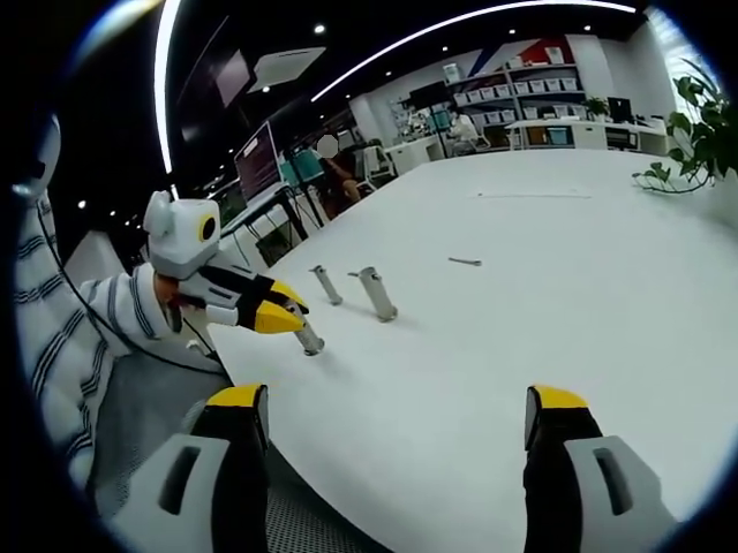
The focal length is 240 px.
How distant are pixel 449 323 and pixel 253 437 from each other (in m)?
0.212

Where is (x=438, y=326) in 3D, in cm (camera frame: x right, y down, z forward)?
(5.5, 4.7, 24.5)

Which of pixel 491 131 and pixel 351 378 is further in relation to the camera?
pixel 491 131

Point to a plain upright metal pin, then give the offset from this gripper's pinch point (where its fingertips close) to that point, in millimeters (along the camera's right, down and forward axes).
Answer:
[308, 336], offset (-88, -1, 129)

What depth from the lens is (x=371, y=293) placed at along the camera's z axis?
0.262 m

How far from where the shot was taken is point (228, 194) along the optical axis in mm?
4504

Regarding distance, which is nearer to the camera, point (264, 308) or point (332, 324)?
point (264, 308)

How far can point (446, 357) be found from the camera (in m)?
0.210

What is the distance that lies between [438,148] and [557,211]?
12.564 feet

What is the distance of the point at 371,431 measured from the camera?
0.174 m

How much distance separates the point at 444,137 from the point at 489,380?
4.231 metres

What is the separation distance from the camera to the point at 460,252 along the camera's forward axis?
342mm

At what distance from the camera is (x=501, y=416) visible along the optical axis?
0.475ft

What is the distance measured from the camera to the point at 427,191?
2.185 ft

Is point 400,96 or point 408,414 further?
point 400,96

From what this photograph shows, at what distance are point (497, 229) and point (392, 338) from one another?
0.246 m

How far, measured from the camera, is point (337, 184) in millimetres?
2284

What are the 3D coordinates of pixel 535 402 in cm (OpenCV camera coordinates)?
(6.2, 5.0, 7.7)
